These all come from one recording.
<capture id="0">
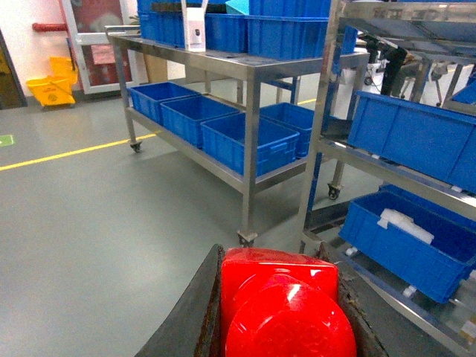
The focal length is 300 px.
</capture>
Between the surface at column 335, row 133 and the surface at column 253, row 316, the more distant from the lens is the surface at column 335, row 133.
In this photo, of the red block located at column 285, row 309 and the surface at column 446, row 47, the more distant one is the surface at column 446, row 47.
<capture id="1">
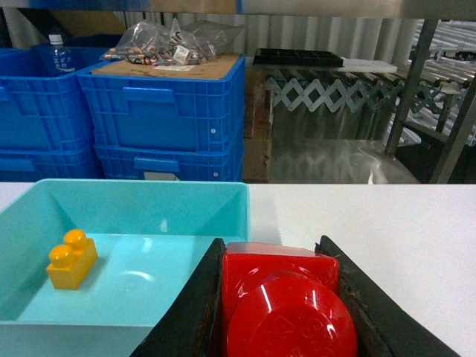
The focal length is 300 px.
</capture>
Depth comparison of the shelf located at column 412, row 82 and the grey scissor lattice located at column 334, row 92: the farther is the grey scissor lattice.
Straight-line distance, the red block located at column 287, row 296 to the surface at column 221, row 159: sixty-one centimetres.
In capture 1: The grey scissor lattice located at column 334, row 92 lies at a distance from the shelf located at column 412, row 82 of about thirty-seven centimetres.
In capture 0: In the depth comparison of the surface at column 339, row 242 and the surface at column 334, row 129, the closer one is the surface at column 334, row 129.
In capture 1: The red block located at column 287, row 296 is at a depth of six centimetres.
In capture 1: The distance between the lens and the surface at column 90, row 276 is forty-one centimetres.
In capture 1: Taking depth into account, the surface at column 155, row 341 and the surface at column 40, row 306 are forty centimetres apart.
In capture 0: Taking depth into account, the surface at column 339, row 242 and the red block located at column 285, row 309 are one hundred thirty-six centimetres apart.
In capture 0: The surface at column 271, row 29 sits one hundred thirty-two centimetres from the camera.
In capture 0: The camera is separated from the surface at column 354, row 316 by seven centimetres.
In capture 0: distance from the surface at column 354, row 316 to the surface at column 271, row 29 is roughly one hundred forty-five centimetres
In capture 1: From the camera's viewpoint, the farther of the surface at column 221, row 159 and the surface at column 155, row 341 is the surface at column 221, row 159.
